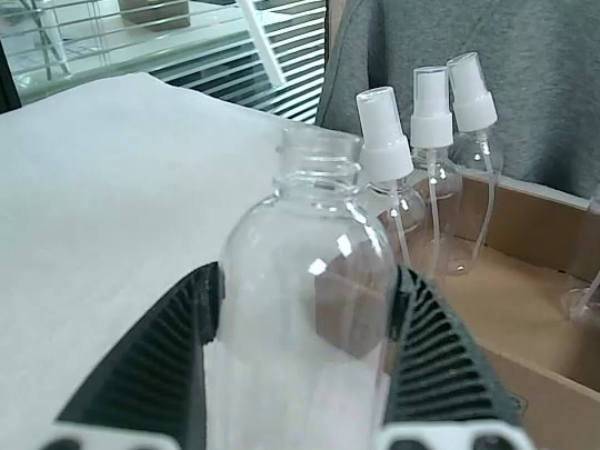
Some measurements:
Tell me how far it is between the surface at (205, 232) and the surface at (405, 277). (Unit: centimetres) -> 32.4 centimetres
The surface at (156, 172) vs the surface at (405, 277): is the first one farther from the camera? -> yes
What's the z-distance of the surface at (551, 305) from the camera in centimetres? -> 35.1 centimetres
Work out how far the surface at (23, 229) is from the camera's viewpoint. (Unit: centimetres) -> 44.1 centimetres
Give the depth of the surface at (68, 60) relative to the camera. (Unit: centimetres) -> 74.6 centimetres
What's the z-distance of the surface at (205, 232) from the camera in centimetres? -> 43.6 centimetres
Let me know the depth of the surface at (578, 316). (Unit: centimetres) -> 33.6 centimetres
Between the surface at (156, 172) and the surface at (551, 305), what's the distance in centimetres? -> 39.9 centimetres
